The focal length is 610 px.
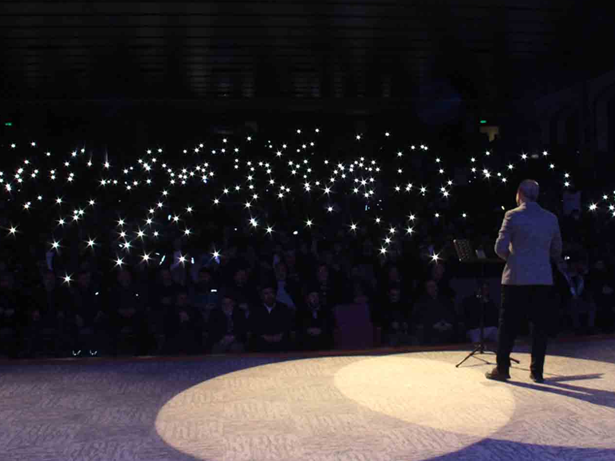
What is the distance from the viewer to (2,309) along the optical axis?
6.58m

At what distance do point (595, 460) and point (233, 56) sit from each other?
10864 mm

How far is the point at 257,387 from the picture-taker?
13.6ft

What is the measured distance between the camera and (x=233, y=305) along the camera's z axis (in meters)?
6.65

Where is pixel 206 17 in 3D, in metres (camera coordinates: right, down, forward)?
(-1.59, -3.39, 9.89)

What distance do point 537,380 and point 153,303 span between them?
14.5 feet

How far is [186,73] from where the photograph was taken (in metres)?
13.4

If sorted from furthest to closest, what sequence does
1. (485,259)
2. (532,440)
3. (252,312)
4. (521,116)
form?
(521,116)
(252,312)
(485,259)
(532,440)

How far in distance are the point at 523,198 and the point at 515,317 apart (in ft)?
2.63

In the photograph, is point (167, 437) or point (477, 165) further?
point (477, 165)

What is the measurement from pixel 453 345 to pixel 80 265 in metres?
4.75

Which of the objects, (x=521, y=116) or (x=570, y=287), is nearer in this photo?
(x=570, y=287)

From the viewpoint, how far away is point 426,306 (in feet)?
21.8

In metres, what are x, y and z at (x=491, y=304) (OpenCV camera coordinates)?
(2.05, 0.82, 6.73)

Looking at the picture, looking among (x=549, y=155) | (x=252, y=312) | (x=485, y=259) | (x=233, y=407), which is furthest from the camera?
(x=549, y=155)

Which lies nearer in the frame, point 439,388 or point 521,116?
point 439,388

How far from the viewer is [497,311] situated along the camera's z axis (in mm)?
6753

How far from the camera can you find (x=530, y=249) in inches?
157

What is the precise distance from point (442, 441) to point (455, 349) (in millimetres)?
2723

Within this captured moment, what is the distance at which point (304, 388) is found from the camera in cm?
408

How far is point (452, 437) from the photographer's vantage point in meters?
2.96

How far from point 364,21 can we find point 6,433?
8.54 meters

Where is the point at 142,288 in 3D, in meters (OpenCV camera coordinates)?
(-1.87, 0.66, 7.06)
